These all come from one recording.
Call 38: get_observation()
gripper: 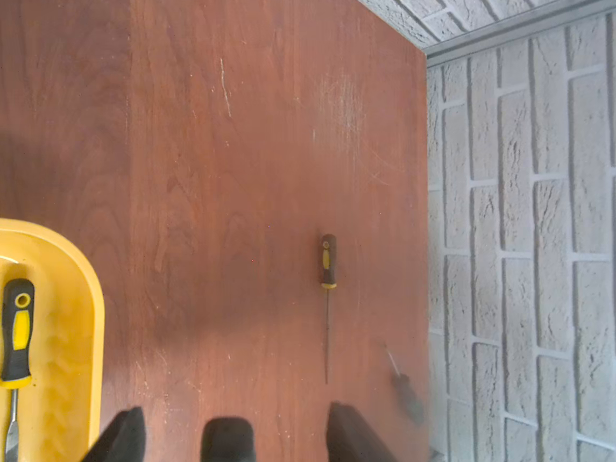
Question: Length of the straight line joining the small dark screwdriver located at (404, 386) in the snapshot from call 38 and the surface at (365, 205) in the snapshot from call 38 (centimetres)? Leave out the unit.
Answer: 30

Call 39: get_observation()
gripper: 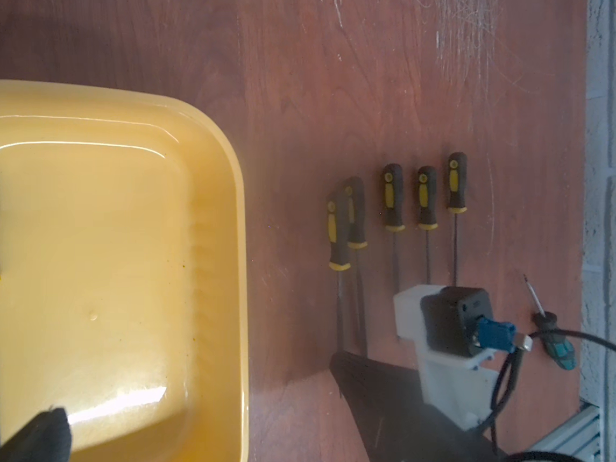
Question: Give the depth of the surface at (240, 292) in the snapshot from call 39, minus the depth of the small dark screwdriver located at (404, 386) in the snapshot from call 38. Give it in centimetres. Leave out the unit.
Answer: -44

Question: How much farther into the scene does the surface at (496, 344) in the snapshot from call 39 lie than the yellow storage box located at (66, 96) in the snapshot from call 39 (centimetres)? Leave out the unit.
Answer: 8

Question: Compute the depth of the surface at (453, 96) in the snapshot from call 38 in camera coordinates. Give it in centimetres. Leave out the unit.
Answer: 75

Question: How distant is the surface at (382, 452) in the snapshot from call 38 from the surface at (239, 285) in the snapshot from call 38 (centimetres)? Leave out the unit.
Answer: 29

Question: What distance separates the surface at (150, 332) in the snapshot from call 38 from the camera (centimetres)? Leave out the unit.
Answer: 28

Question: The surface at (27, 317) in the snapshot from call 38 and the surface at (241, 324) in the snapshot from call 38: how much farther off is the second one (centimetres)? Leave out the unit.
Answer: 16

